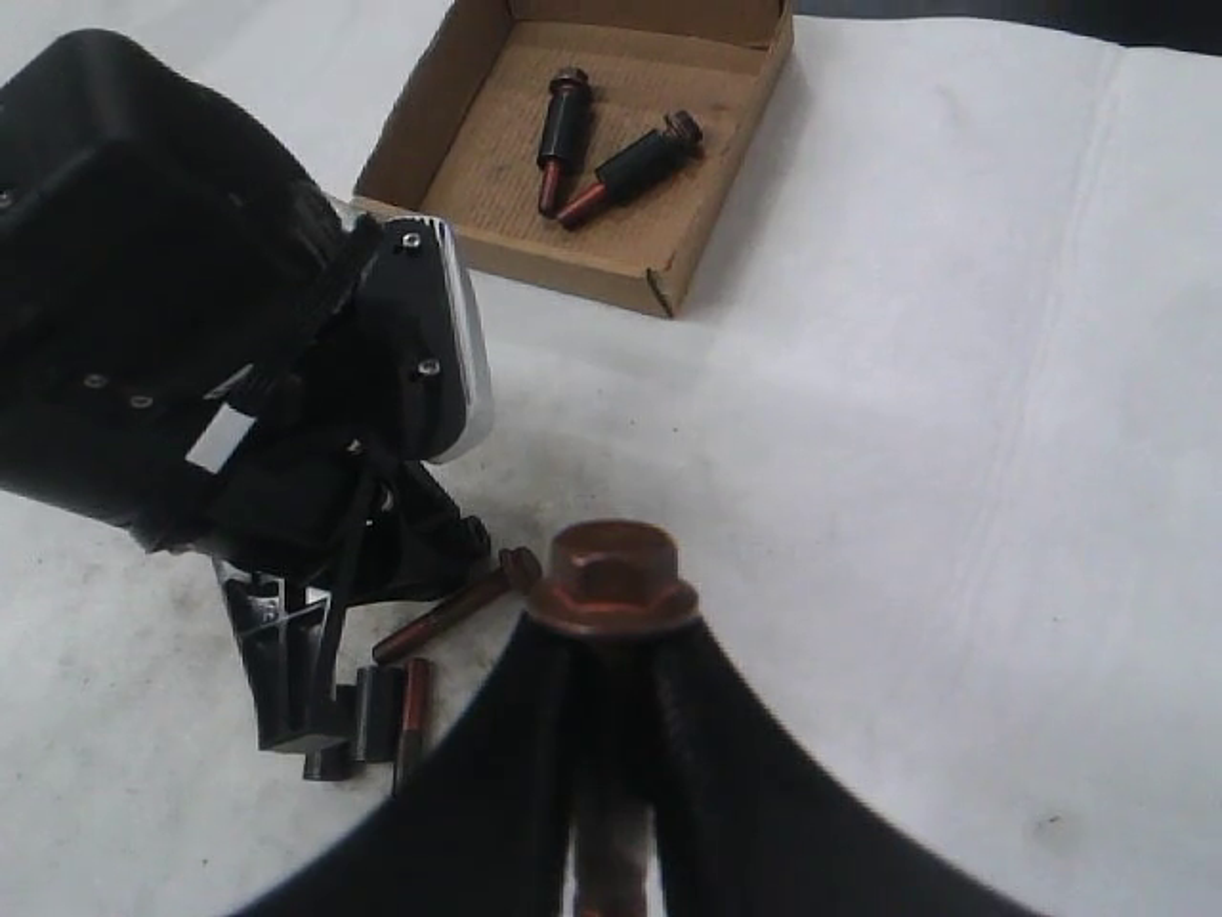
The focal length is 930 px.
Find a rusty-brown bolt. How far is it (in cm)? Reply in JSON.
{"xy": [520, 572], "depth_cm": 36.0}
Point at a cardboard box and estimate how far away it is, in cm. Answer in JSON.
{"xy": [455, 151], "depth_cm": 46.4}
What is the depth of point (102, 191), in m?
0.185
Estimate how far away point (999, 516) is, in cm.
33.0
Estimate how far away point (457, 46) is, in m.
0.456
